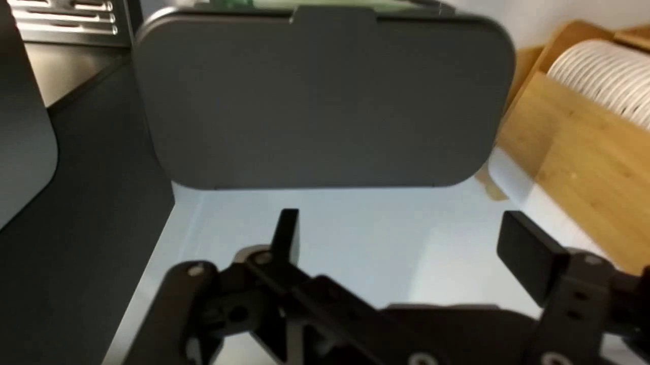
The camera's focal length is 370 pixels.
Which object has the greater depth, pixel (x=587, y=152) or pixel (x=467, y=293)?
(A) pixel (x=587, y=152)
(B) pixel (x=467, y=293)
B
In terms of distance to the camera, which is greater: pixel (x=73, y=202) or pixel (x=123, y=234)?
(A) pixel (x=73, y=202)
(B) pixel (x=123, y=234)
B
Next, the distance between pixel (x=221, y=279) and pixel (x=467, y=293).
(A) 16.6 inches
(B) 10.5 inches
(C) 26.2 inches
C
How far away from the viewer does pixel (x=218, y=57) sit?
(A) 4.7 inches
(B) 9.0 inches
B
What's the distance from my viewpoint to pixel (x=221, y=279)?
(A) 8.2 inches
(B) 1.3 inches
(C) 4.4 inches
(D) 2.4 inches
C
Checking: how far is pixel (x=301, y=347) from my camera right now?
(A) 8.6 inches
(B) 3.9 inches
B
